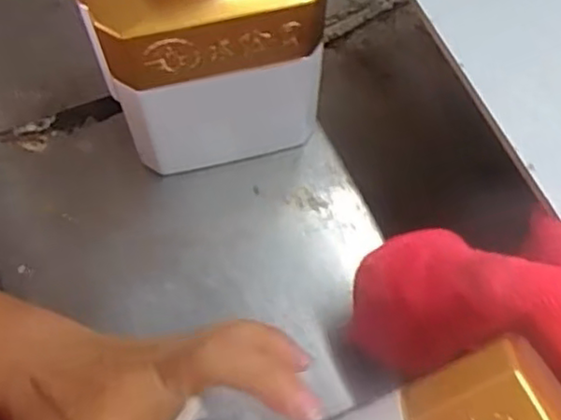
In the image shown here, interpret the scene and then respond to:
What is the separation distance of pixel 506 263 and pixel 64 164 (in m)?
0.278

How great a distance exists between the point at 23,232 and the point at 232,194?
0.124 m

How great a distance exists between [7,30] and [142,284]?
0.215 m

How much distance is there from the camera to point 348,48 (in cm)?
44.7

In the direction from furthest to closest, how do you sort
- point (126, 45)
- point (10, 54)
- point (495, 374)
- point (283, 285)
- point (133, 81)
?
point (10, 54) → point (283, 285) → point (133, 81) → point (126, 45) → point (495, 374)

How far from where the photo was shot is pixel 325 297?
382mm

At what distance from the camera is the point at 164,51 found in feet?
1.002

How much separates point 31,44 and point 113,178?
0.120 m

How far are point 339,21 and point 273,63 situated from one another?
143 mm

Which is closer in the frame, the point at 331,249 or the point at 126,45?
the point at 126,45

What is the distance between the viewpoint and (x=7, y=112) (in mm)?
426

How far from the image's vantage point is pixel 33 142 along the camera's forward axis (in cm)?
42.2

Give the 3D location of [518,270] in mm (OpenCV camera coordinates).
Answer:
(90, 22, 252)

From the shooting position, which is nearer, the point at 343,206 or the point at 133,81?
the point at 133,81

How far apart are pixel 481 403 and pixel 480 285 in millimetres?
53

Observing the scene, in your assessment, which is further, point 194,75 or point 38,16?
point 38,16

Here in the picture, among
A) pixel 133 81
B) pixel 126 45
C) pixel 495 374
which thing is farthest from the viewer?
pixel 133 81

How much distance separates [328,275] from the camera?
1.271ft

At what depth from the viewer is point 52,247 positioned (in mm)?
392

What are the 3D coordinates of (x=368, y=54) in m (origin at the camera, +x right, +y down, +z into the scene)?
(0.060, -0.106, 0.443)

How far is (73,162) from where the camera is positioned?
1.375ft

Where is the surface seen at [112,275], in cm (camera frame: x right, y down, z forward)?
(-9.6, 3.7, 38.5)

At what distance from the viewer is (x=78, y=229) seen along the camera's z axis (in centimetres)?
39.6
